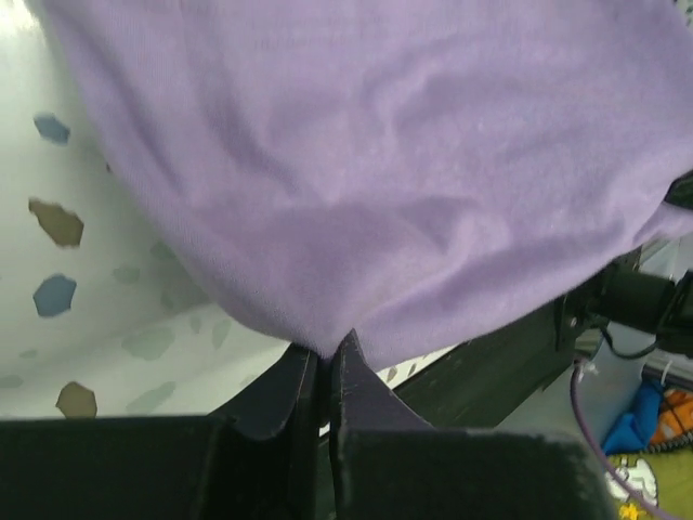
Seen from the camera, the soft lavender-purple cloth t-shirt at <379, 163> lies at a depth of 7.8 inches.
Seen from the camera, pixel <548, 78> lies at a depth of 9.3 inches.
Seen from the camera, pixel <223, 351> lies at a depth of 7.7 inches.
Seen from the camera, pixel <282, 262> lies at a depth of 6.3 inches.
Seen from the camera, pixel <174, 151> lies at a depth of 5.9 inches.
